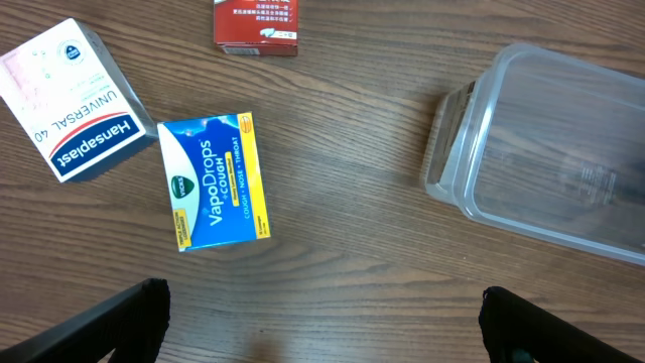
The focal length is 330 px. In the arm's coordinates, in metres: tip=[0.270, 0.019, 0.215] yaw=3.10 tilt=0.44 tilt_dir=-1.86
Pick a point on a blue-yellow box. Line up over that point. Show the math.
Blue-yellow box: at (209, 146)
Where the gripper would land: (295, 209)
Gap right in the picture ≈ -0.075 m
Gap up in the picture ≈ 0.057 m
Picture right, in the arm's axes = (cos(yaw), sin(yaw)) = (cos(3.10), sin(3.10)) = (-0.999, 0.042)
Picture up, in the arm's axes = (-sin(yaw), cos(yaw)) = (-0.042, -0.999)
Move = gap right * picture right + gap up * picture up = -0.075 * (-0.999, 0.042) + 0.057 * (-0.042, -0.999) = (0.073, -0.060) m
Goal = tip + move = (0.270, 0.019) + (0.073, -0.060) = (0.343, -0.041) m
Distance to move = sqrt(0.073^2 + (-0.060)^2) = 0.094 m
Lined up before moving (within 0.02 m)? 0.094 >= 0.02, so no
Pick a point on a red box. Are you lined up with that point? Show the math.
Red box: at (256, 23)
Where the gripper would land: (295, 209)
Gap right in the picture ≈ -0.037 m
Gap up in the picture ≈ 0.161 m
Picture right, in the arm's axes = (cos(yaw), sin(yaw)) = (cos(3.10), sin(3.10)) = (-0.999, 0.042)
Picture up, in the arm's axes = (-sin(yaw), cos(yaw)) = (-0.042, -0.999)
Move = gap right * picture right + gap up * picture up = -0.037 * (-0.999, 0.042) + 0.161 * (-0.042, -0.999) = (0.030, -0.162) m
Goal = tip + move = (0.270, 0.019) + (0.030, -0.162) = (0.300, -0.143) m
Distance to move = sqrt(0.030^2 + (-0.162)^2) = 0.165 m
Lined up (within 0.02 m)? 0.165 >= 0.02, so no
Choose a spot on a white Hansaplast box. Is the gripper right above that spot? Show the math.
White Hansaplast box: at (68, 95)
Where the gripper would land: (295, 209)
Gap right in the picture ≈ -0.184 m
Gap up in the picture ≈ 0.094 m
Picture right, in the arm's axes = (cos(yaw), sin(yaw)) = (cos(3.10), sin(3.10)) = (-0.999, 0.042)
Picture up, in the arm's axes = (-sin(yaw), cos(yaw)) = (-0.042, -0.999)
Move = gap right * picture right + gap up * picture up = -0.184 * (-0.999, 0.042) + 0.094 * (-0.042, -0.999) = (0.180, -0.102) m
Goal = tip + move = (0.270, 0.019) + (0.180, -0.102) = (0.450, -0.083) m
Distance to move = sqrt(0.180^2 + (-0.102)^2) = 0.207 m
Lined up (within 0.02 m)? 0.207 >= 0.02, so no
